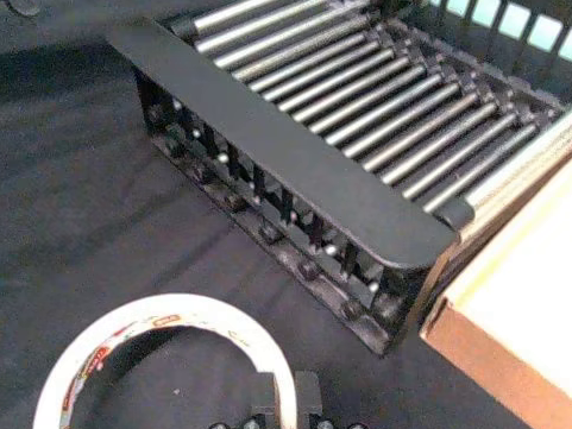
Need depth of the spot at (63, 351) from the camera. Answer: roughly 0.224 metres
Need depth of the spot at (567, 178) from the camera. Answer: roughly 0.259 metres
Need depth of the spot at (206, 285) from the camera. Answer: roughly 0.253 metres
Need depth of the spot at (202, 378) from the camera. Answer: roughly 0.217 metres
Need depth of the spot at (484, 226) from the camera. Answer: roughly 0.224 metres
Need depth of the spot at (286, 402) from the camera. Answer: roughly 0.172 metres
